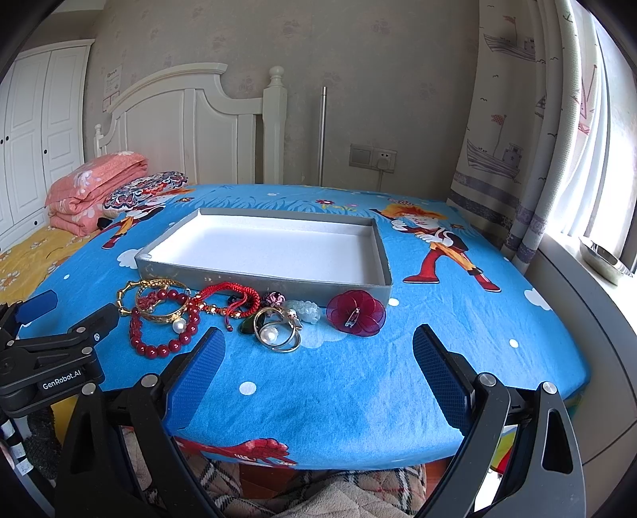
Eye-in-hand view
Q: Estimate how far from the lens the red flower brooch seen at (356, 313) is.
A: 194 millimeters
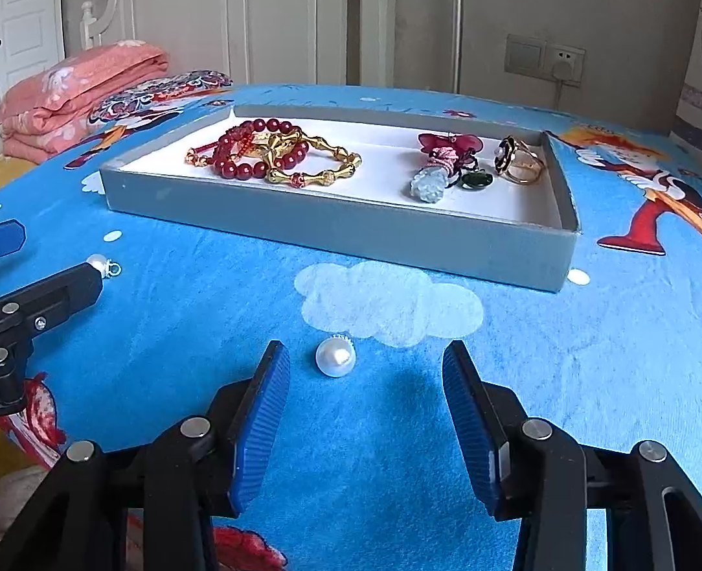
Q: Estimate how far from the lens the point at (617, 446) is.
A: 102 millimeters
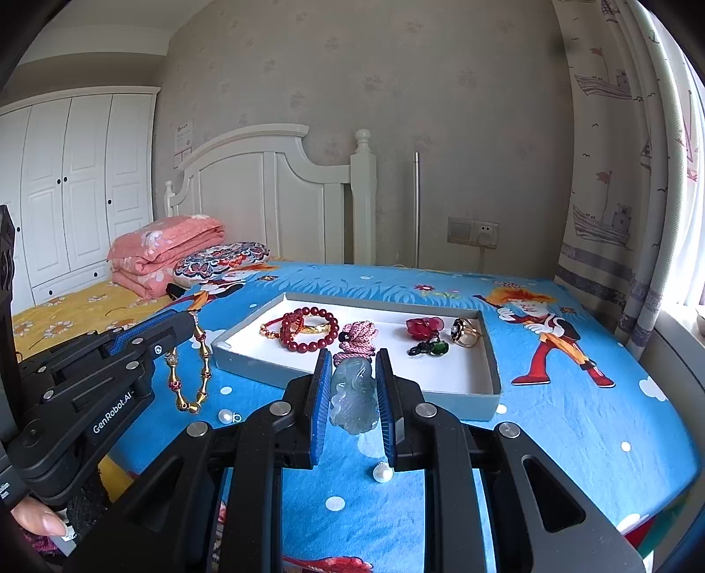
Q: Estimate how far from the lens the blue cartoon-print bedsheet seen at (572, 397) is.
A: 198 millimeters
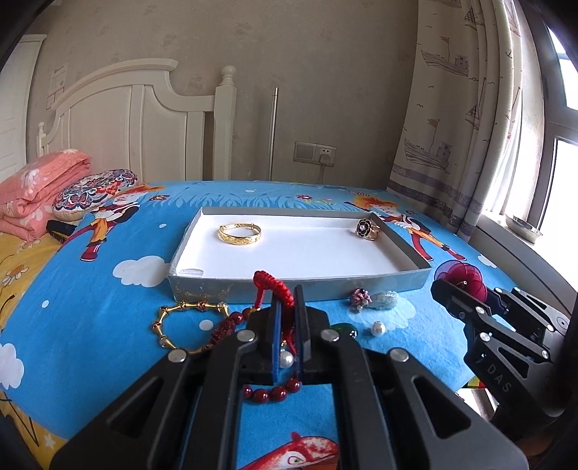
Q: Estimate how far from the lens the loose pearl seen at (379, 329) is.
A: 175 millimeters
